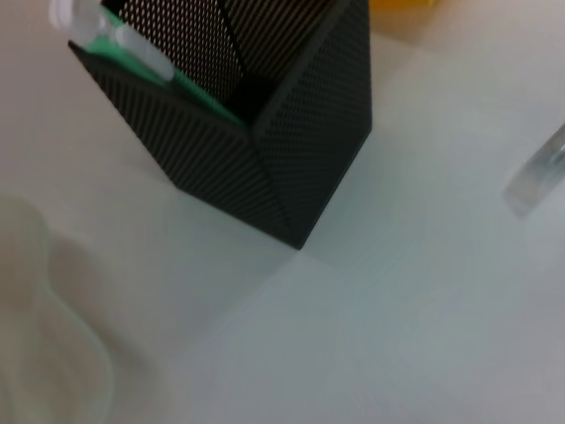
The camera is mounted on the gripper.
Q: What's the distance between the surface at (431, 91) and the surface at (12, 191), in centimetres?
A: Approx. 21.3 cm.
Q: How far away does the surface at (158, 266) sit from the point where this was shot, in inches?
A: Approx. 10.8 in.
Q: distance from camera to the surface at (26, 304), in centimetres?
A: Approx. 26.4 cm.
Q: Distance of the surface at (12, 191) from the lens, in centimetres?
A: Approx. 30.3 cm.
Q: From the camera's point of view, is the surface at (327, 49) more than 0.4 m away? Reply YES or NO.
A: NO.
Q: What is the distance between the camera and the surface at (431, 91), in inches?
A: Approx. 11.4 in.
